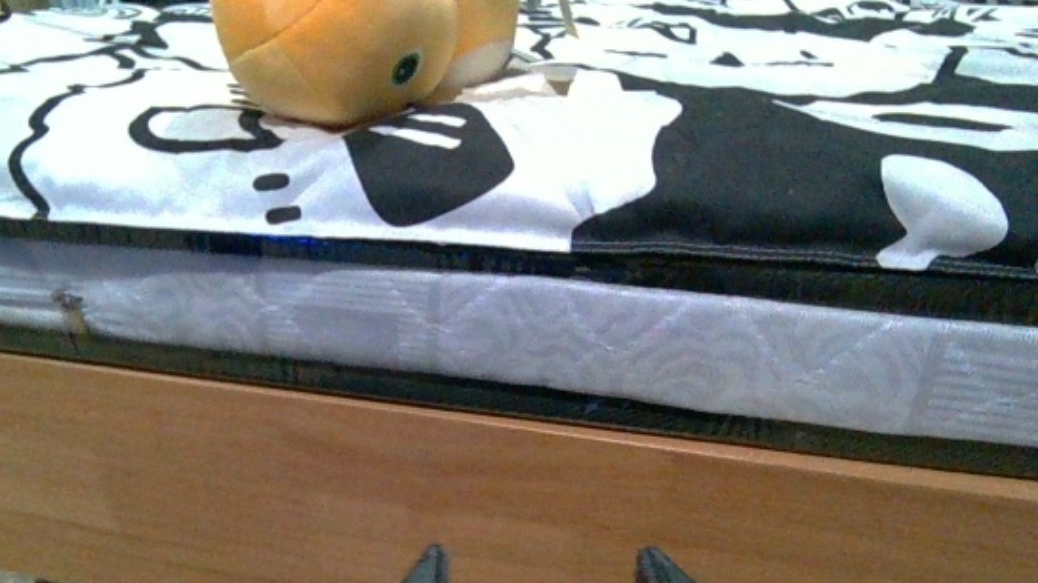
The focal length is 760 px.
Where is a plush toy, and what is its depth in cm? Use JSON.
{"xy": [343, 33], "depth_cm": 32.2}
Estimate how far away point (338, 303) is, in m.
0.331
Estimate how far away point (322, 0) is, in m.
0.316
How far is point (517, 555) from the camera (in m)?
0.367
